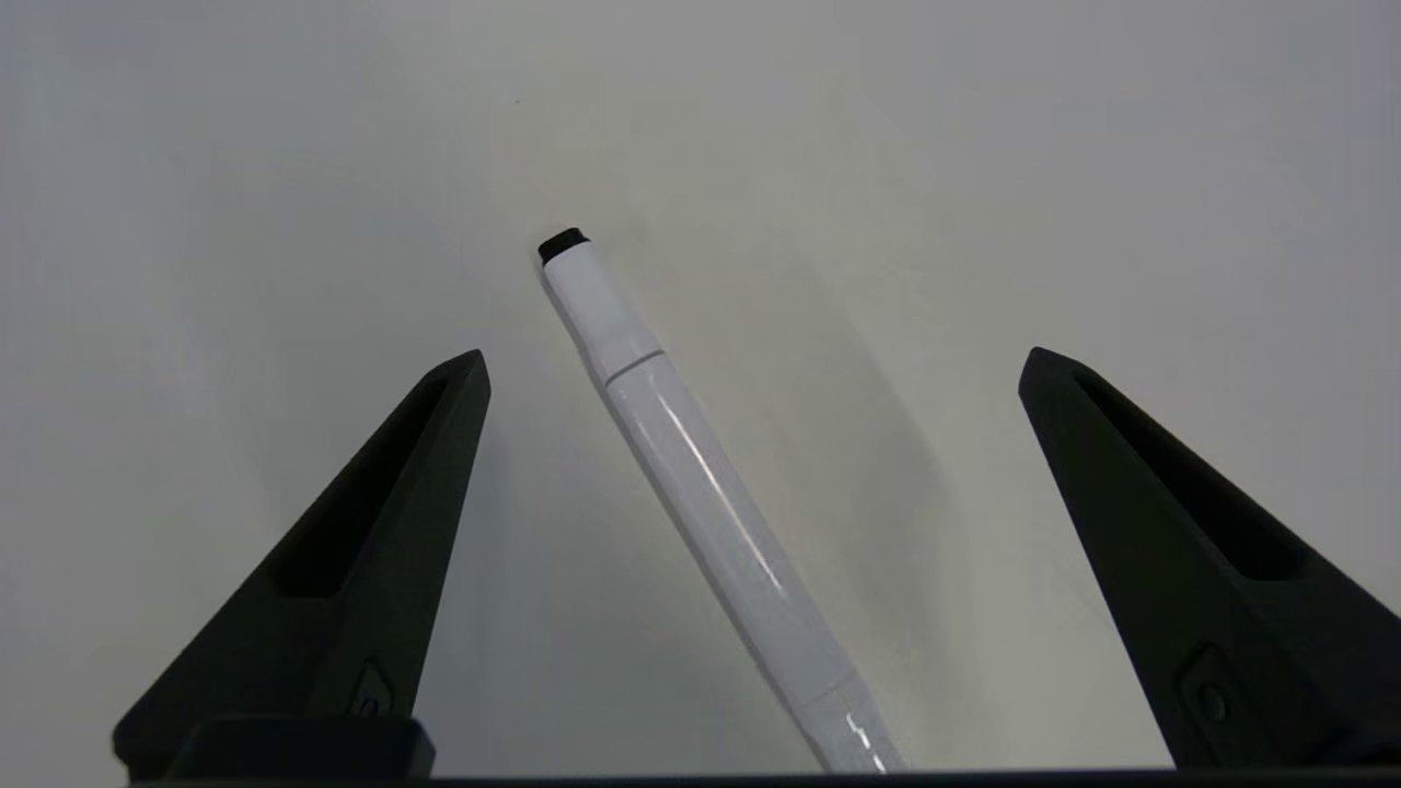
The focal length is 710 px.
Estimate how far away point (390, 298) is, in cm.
17.3
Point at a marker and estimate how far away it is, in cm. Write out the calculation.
Position in the image: (795, 649)
Edges: (680, 531), (746, 491)
Size in the image = √((746 − 680)² + (531 − 491)²) = 77 px
Real size ≈ 1.8 cm
Distance = focal length × real size / size in the image = 710 × 1.8 / 77 = 16.6 cm
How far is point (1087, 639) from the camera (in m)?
0.170
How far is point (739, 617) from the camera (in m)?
0.164
